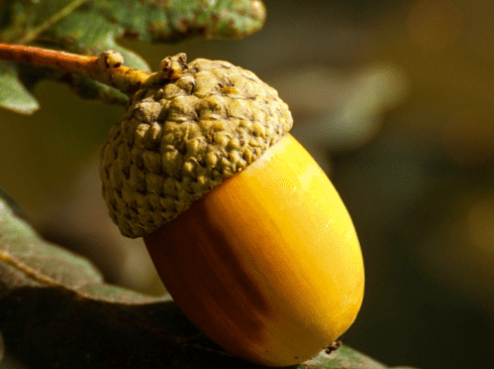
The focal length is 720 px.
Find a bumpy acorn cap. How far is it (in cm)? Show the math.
Location: (186, 138)
Edge pixels: (107, 203), (259, 80)
Size in the image = √((259 - 107)² + (203 - 80)²) = 196 px
Real size ≈ 1.6 cm
Distance from the camera = focal length × real size / size in the image = 720 × 1.6 / 196 = 5.9 cm
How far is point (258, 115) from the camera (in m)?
0.058
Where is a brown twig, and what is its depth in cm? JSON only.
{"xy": [19, 54], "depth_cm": 6.2}
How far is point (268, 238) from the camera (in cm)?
5.6
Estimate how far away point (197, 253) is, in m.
0.057
